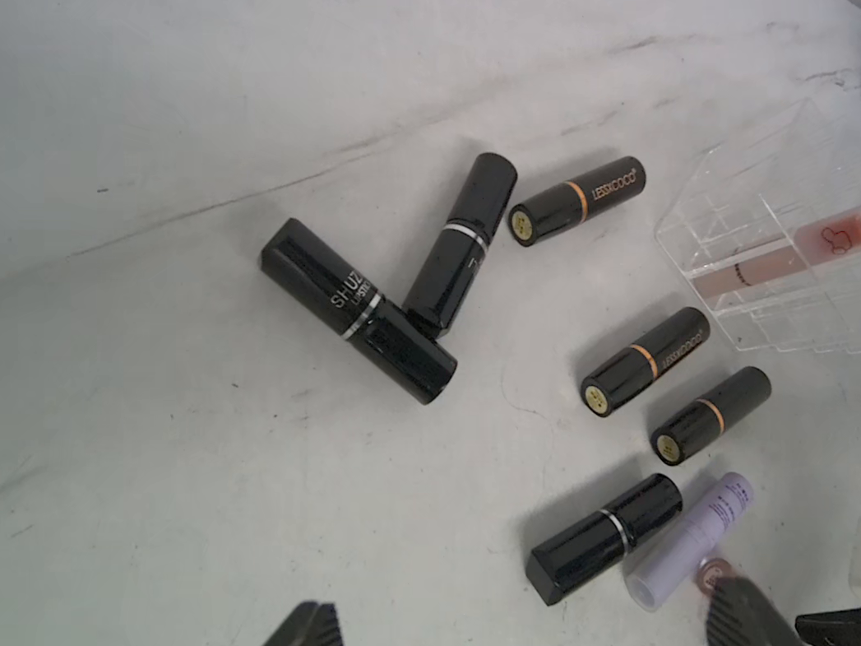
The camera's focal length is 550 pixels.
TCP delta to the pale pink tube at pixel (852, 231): right: 157mm / up: 5mm / forward: 169mm
